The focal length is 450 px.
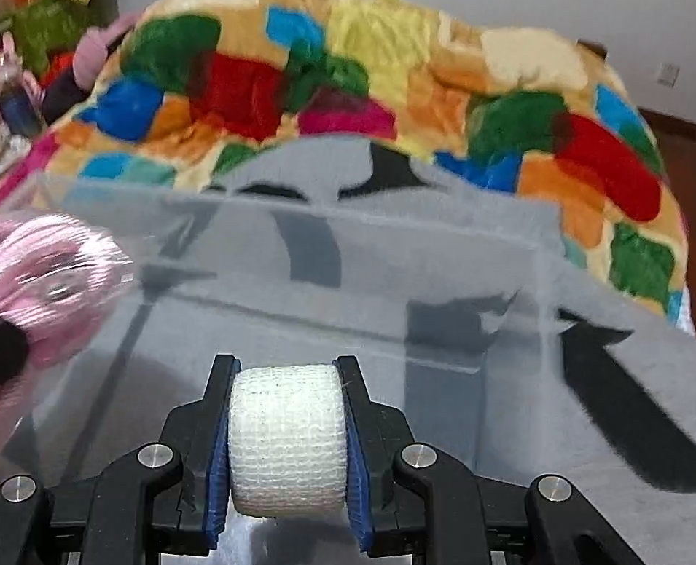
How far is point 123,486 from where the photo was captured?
2.58 inches

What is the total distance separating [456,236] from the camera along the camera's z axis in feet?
0.56

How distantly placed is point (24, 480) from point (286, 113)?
623 mm

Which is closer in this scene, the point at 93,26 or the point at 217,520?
the point at 217,520

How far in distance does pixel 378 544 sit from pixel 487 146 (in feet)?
1.90

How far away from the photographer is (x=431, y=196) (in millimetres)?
343

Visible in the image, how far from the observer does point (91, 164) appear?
490 mm

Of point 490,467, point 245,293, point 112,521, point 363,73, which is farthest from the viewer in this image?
point 363,73

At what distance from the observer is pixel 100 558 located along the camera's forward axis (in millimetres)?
50

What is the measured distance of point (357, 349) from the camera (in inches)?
8.71

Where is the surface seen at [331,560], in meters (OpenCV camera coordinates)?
(-0.003, 0.109, 0.152)

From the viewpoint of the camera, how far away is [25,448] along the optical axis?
172mm

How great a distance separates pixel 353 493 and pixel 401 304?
0.451 ft

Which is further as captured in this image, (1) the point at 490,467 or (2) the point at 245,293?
(2) the point at 245,293

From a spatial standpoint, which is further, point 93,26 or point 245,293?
point 93,26

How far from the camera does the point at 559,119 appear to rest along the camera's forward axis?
52.0 cm

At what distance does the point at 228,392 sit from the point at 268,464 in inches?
0.81

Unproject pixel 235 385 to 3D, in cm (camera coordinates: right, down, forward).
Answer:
(-2.5, 2.4, 9.9)

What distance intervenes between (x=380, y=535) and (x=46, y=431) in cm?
19.3

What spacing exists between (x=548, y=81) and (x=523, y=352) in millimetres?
574

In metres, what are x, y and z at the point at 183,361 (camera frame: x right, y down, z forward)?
(-0.081, 0.040, 0.213)

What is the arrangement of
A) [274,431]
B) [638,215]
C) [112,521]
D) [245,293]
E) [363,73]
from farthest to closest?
[363,73] → [638,215] → [245,293] → [274,431] → [112,521]

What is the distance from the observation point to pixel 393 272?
0.642ft
